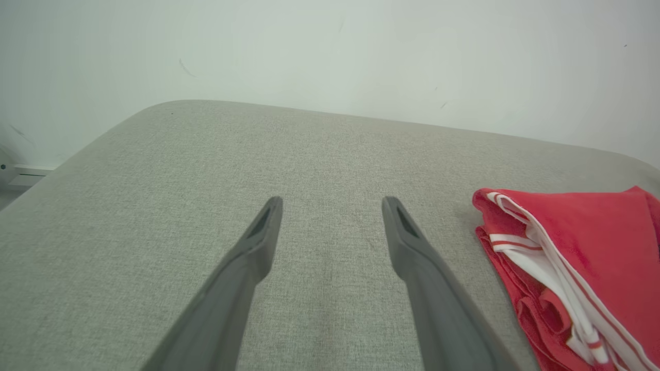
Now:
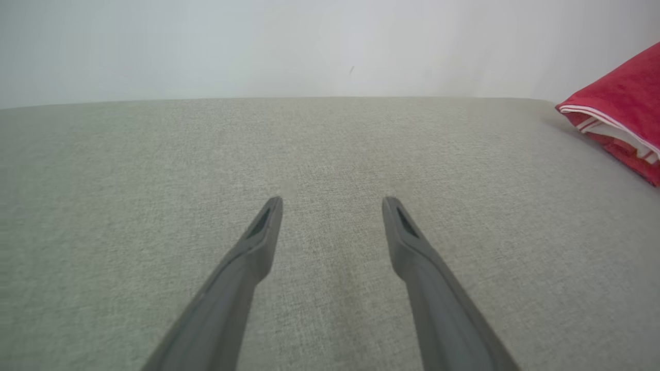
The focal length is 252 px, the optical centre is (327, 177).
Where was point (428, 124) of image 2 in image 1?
[505, 152]
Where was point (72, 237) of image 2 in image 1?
[298, 171]
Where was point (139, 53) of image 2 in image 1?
[298, 75]
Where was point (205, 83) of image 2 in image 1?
[333, 99]
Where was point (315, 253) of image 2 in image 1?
[421, 205]
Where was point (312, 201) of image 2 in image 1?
[419, 181]
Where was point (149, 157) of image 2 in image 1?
[323, 141]
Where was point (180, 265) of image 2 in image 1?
[352, 194]
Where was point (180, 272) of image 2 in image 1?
[353, 196]
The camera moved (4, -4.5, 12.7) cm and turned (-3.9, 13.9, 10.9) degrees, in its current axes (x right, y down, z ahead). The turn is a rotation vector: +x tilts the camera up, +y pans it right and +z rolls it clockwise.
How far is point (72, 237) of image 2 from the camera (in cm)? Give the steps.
In image 1: (298, 171)
Lens distortion: too large to triangulate
Depth by eye ≈ 13.1 cm
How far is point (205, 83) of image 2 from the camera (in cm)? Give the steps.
In image 1: (333, 99)
Lens distortion: small
With the camera's turn undone = (333, 99) rotated by (3.9, -13.9, -10.9) degrees = (253, 83)
Disparity in x = 253 - 205 = 48 px
Pixels from centre = 253 - 327 = -74 px
Depth = (focal length · move right - pixels from centre · move ahead) / disparity = (252 · 4 - (-74) · 12.7) / 48 = (1008 - (-939.8)) / 48 = 1947.8 / 48 = 40.6 cm
